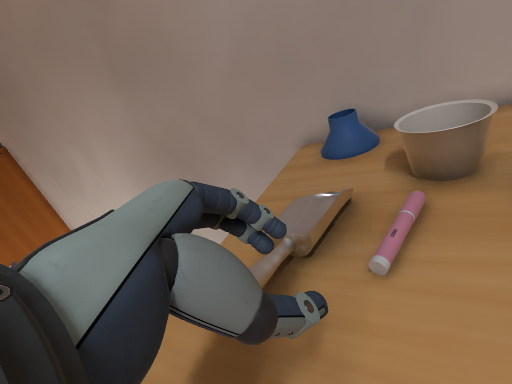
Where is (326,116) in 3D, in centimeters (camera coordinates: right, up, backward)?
(16.0, 17.2, -59.2)

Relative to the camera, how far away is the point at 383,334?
190mm

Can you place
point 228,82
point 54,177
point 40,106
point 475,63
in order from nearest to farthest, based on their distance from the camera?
point 475,63 → point 228,82 → point 40,106 → point 54,177

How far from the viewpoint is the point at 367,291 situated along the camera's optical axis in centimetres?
22.6

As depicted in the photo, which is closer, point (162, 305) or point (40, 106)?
point (162, 305)

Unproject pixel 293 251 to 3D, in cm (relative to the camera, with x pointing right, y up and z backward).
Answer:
(4.2, -6.7, -29.3)

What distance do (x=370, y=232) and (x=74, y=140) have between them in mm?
1298

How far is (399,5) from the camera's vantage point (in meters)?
0.439

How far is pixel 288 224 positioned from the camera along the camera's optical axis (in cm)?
33.9

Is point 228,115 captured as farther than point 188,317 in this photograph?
Yes

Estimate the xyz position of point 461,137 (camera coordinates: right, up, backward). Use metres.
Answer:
(0.223, 0.059, -0.282)

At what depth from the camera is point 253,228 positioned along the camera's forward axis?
168 mm

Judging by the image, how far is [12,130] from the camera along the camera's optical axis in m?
1.388

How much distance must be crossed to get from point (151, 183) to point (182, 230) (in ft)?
3.410

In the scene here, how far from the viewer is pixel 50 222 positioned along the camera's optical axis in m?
1.705

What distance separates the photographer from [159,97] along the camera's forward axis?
792 millimetres

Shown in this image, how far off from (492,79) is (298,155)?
1.165 ft

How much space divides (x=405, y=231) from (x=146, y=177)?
990 mm

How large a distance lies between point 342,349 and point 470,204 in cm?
20.6

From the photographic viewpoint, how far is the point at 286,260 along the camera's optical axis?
0.299 m

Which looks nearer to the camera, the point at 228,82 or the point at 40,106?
the point at 228,82

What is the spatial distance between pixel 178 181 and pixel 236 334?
65mm

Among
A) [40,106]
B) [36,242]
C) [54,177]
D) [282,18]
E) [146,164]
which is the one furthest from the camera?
[36,242]
